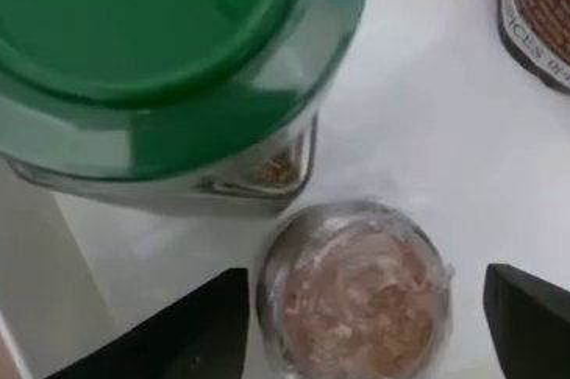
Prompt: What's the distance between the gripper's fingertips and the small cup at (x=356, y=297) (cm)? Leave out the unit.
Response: 1.8

